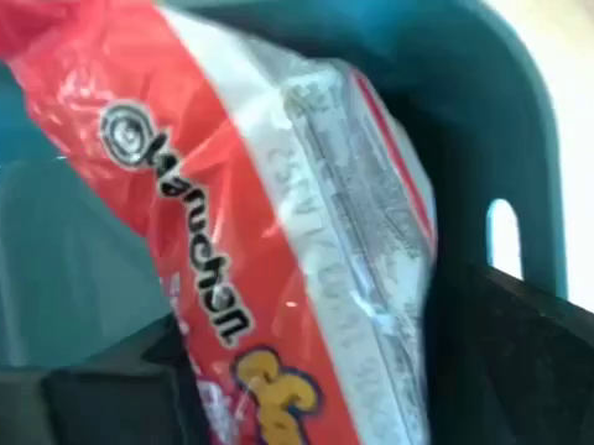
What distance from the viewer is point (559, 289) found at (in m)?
0.082

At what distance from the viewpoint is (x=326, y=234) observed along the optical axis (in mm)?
73

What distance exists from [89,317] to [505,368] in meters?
0.159

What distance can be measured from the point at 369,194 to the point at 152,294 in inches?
4.65

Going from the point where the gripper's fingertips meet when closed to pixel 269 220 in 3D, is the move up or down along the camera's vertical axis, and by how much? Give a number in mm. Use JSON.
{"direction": "up", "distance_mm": 19}

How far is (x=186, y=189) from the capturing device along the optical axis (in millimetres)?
74

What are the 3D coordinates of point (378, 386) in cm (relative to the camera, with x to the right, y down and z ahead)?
(1.5, 3.0, 7.3)

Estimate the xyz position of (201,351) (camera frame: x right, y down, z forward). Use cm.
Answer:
(-1.6, 2.2, 7.0)

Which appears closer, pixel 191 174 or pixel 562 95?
pixel 191 174

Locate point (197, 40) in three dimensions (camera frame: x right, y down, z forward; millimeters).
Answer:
(-18, -34, 76)

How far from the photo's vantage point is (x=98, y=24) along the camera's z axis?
0.254 feet

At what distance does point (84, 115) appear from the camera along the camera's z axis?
3.03 inches

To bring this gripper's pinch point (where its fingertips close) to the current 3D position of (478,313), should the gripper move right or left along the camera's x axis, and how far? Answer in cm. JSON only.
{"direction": "right", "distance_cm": 2.7}

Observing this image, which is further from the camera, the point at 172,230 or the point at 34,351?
the point at 34,351

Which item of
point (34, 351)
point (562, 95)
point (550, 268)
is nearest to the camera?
point (550, 268)

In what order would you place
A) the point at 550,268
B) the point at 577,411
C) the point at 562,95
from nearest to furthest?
the point at 577,411 → the point at 550,268 → the point at 562,95

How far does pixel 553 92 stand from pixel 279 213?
136 mm

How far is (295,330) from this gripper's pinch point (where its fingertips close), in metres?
0.040

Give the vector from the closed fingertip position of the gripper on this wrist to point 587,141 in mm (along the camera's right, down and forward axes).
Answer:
(96, -50, 41)

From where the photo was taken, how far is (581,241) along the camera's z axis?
0.153 metres

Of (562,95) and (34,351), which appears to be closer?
(562,95)

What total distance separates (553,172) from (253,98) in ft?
0.211

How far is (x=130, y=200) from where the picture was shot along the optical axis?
78 millimetres

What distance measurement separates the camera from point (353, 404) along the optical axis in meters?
0.072

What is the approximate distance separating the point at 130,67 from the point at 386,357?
0.235 ft

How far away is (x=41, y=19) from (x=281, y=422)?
0.288 feet

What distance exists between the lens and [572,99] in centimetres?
14.8
